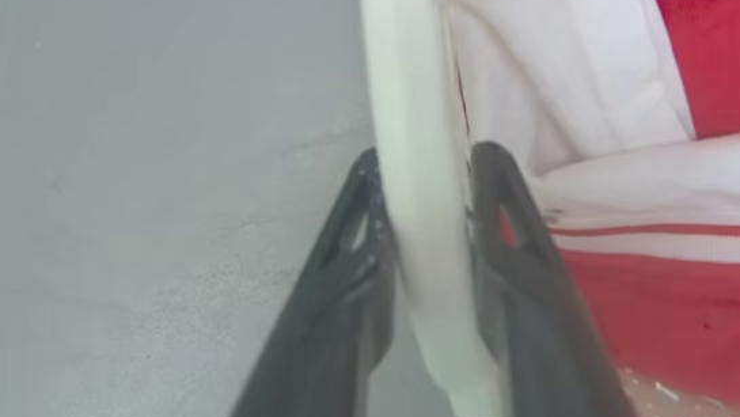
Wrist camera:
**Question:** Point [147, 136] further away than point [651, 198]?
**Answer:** yes

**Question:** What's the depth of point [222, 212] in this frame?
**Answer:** about 33 centimetres

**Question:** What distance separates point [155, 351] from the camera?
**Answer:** about 34 centimetres

